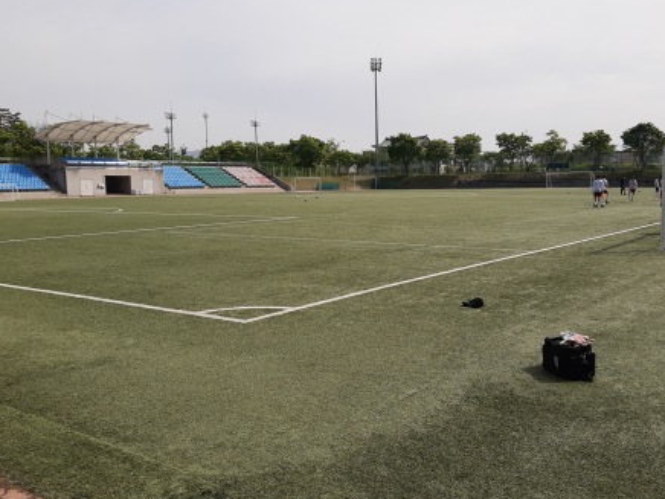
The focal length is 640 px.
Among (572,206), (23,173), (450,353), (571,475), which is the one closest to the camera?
(571,475)

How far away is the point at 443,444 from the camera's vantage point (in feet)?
14.9

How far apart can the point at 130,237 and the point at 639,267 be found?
1496cm

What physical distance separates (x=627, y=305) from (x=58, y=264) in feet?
38.0

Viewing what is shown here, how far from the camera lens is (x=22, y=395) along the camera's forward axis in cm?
587

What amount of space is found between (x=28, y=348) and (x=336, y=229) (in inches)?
608

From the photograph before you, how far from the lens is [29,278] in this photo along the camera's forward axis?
498 inches

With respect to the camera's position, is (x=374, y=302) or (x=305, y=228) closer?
(x=374, y=302)

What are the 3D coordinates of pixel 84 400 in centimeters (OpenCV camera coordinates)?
(-213, 130, 571)

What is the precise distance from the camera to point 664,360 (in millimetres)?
6253

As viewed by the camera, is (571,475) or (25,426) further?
(25,426)

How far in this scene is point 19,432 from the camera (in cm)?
504

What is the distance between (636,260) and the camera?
1337 cm

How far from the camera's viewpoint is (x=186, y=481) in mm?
4132

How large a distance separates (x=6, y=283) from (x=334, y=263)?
624 centimetres

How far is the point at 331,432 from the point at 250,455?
0.65m

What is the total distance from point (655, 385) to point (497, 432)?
1.88 m

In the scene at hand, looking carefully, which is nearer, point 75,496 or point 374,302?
point 75,496

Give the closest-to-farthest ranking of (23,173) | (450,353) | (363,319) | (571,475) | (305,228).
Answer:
(571,475)
(450,353)
(363,319)
(305,228)
(23,173)

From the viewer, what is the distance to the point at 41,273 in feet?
43.2

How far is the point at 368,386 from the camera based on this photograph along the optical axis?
5.79 meters

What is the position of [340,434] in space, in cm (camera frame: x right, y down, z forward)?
(7, 138, 479)

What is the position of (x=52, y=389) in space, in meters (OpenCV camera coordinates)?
(-2.53, 1.27, 6.02)
